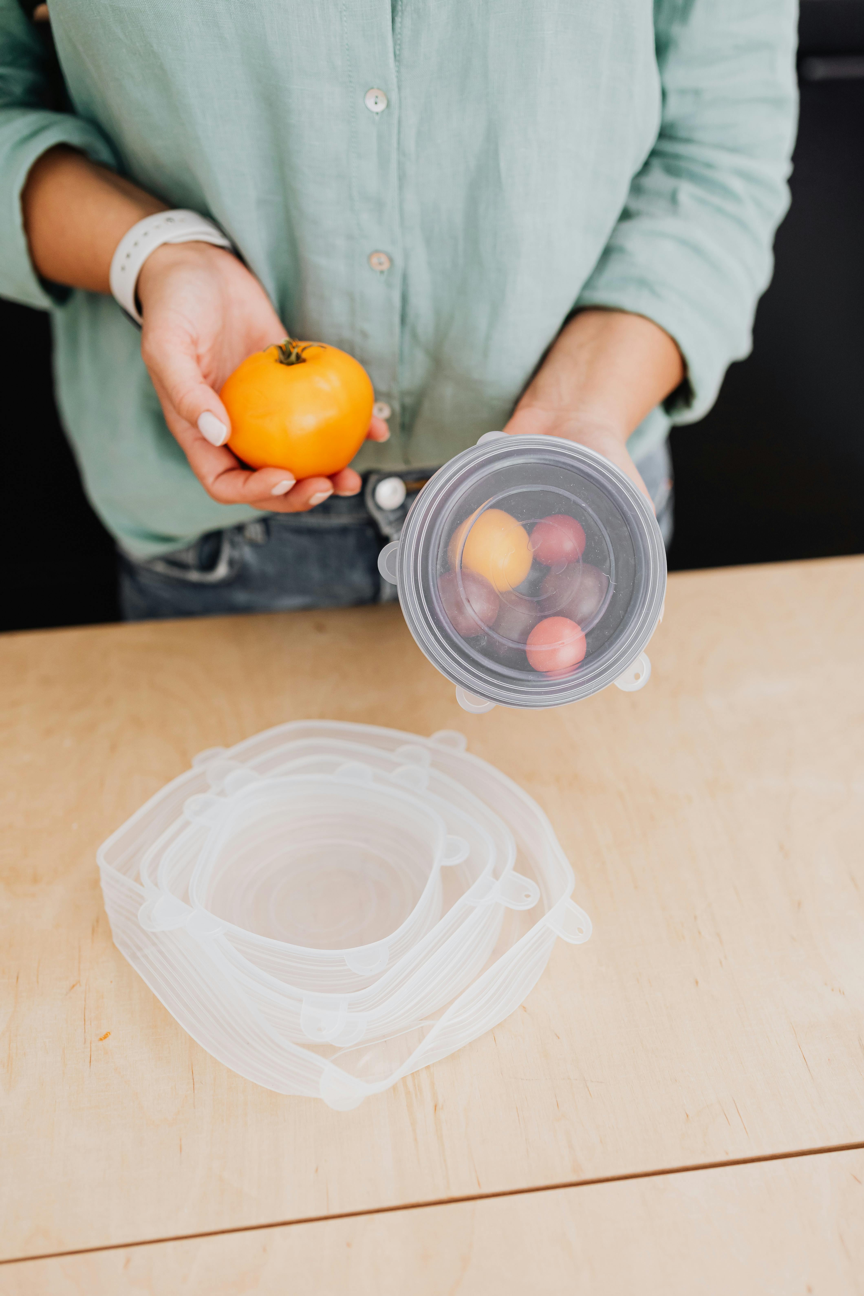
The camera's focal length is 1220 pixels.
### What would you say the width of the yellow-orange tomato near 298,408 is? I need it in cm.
7.3 cm

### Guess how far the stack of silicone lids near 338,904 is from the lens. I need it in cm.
58.3 cm

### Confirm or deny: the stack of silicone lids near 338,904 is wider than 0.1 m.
Yes

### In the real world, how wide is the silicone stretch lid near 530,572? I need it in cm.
12.3 cm

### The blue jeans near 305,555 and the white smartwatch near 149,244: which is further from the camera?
The blue jeans

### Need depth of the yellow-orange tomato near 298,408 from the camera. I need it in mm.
603 mm

